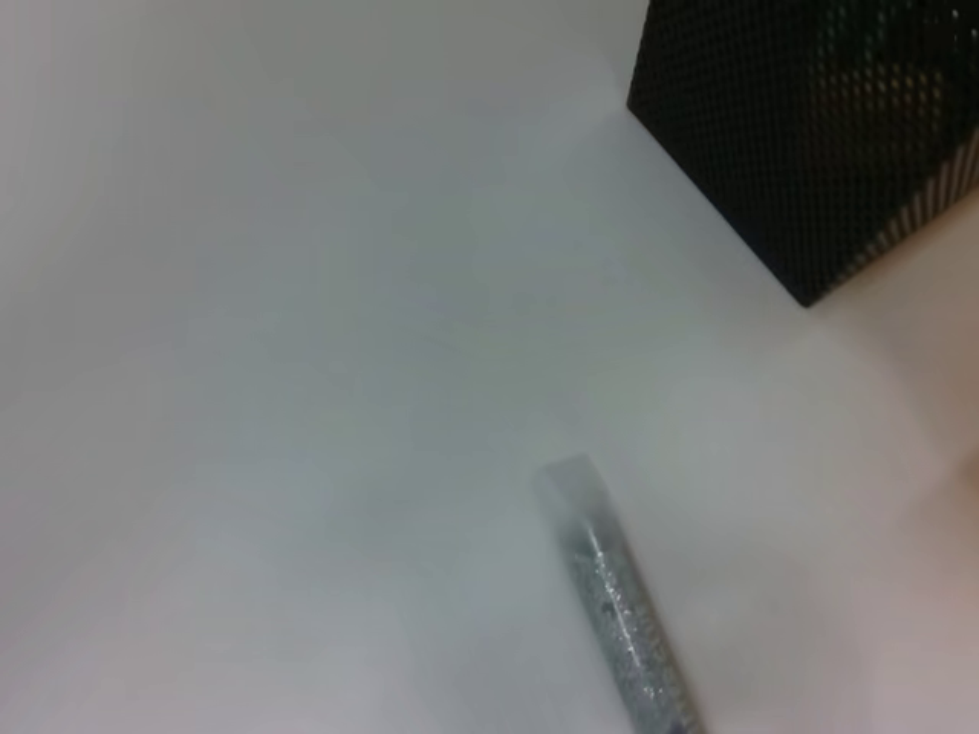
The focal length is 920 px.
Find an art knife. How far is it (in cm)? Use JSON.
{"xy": [620, 613], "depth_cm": 20.0}
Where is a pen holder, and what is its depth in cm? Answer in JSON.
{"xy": [811, 138], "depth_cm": 18.3}
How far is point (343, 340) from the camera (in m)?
0.226
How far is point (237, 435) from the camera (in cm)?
22.0
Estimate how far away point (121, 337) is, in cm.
22.7
